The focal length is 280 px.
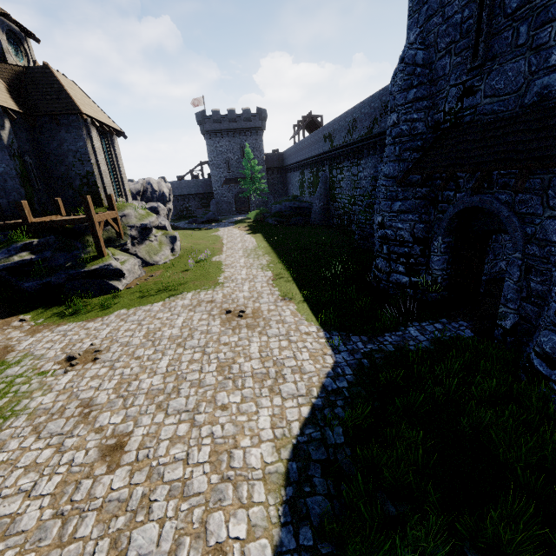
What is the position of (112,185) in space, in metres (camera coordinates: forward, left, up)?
(21.19, 12.61, 7.05)

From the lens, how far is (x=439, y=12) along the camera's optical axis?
30.9 feet

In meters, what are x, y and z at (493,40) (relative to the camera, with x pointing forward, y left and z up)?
(7.72, -6.00, 6.60)

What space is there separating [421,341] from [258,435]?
20.3ft

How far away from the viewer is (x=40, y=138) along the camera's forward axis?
58.0 feet

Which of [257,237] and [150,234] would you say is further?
[257,237]

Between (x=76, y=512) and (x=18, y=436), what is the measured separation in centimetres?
299

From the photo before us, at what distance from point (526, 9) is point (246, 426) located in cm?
1201

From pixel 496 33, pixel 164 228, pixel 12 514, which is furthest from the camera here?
pixel 164 228

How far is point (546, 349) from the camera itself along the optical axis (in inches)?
260

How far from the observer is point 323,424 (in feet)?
20.1

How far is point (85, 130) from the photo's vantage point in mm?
18203

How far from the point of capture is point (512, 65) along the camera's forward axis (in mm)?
7312

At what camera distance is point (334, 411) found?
21.1ft

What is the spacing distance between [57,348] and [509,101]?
1597 cm

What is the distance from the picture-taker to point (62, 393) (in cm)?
757

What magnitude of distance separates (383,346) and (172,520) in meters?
7.02

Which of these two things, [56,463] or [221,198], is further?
[221,198]

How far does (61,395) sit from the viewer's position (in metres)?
7.47

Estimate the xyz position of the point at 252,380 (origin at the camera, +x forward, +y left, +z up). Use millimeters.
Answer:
(7516, 693, -2760)

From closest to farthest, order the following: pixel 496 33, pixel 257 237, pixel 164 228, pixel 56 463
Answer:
pixel 56 463
pixel 496 33
pixel 164 228
pixel 257 237

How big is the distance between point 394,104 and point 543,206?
283 inches

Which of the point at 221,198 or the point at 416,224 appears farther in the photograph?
the point at 221,198
